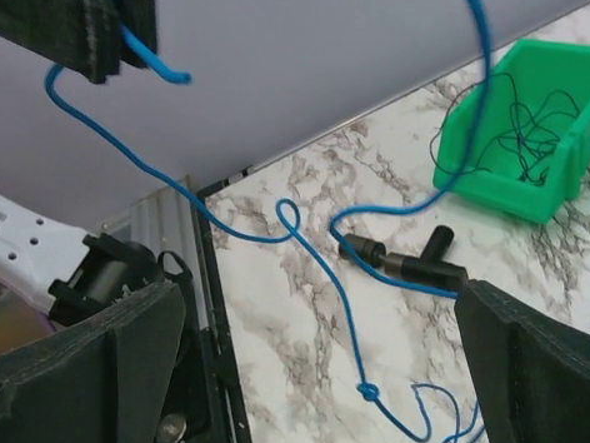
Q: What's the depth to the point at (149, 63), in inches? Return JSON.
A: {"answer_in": 3.4}
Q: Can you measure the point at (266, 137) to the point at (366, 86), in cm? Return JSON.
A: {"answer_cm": 16.0}
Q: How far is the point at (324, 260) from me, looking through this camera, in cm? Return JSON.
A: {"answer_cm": 51.4}
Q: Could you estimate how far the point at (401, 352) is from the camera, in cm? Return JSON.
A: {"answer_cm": 40.8}
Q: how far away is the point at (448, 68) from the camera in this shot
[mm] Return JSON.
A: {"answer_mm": 709}
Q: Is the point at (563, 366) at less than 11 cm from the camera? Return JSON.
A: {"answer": true}
